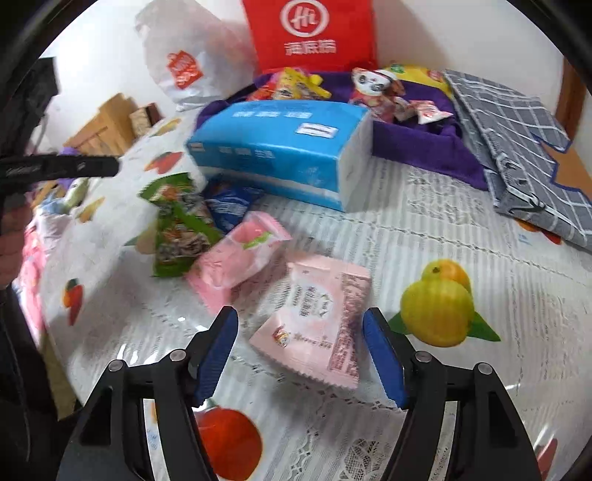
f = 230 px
**Question:** Taking the pale pink snack packet @ column 319, row 325 as the closer one, how much farther is point column 456, row 102?
**Answer:** 12.2 centimetres

**Question:** What's the camera depth reading for the green snack bag @ column 181, row 225?
**Answer:** 13.8 centimetres

**Question:** Seen from the camera, which is farther off, point column 234, row 111 or the fruit-printed tablecloth @ column 462, row 236?
**Answer:** point column 234, row 111

**Question:** distance camera the dark blue packet @ column 229, row 203
**Answer:** 17.6 centimetres

**Question:** Is it the case that point column 240, row 221 is closer to the camera than the blue tissue pack @ column 281, row 148?
**Answer:** no

